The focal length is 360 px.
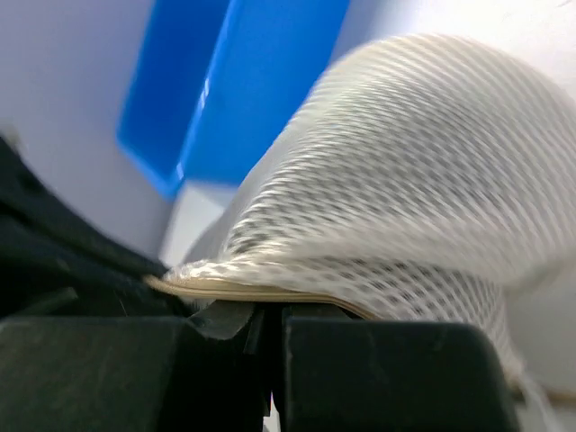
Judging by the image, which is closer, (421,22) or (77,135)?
(421,22)

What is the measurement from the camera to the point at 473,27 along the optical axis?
0.252m

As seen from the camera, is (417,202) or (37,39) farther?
(37,39)

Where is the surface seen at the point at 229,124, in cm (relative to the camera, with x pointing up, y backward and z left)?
(8.0, -31.6, 5.9)

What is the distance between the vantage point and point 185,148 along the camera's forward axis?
296mm

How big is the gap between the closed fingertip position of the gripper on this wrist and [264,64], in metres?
0.232

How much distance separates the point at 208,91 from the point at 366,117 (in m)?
0.206

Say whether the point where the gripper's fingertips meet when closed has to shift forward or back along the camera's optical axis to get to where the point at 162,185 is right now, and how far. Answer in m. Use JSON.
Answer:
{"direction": "forward", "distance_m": 0.180}

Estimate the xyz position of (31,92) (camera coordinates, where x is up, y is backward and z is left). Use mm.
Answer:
(184, -526, 398)

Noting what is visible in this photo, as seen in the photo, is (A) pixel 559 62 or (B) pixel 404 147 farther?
(A) pixel 559 62

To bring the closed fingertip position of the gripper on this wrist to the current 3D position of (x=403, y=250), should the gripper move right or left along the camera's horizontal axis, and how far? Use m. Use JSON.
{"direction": "right", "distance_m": 0.037}

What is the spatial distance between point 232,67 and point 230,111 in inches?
1.44

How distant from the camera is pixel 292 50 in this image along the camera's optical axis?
0.339 m

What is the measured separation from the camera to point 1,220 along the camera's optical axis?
113mm

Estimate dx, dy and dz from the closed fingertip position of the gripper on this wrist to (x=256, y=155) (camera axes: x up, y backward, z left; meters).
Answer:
(0.077, -0.202, 0.033)

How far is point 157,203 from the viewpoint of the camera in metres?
0.672

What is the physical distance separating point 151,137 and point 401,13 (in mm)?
463

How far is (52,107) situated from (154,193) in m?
0.208

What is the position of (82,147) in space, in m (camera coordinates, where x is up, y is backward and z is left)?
(0.111, -0.580, 0.353)

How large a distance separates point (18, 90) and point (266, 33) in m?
0.437

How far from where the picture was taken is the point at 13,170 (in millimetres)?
129

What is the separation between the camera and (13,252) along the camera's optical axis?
0.342 ft

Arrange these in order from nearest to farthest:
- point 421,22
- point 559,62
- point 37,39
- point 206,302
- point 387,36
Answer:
point 206,302
point 559,62
point 421,22
point 387,36
point 37,39

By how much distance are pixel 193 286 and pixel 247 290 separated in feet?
0.047

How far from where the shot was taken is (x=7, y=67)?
1.658 feet

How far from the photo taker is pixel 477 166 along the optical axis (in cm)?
11.4

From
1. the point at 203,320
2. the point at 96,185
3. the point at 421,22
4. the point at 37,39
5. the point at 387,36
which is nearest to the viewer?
the point at 203,320
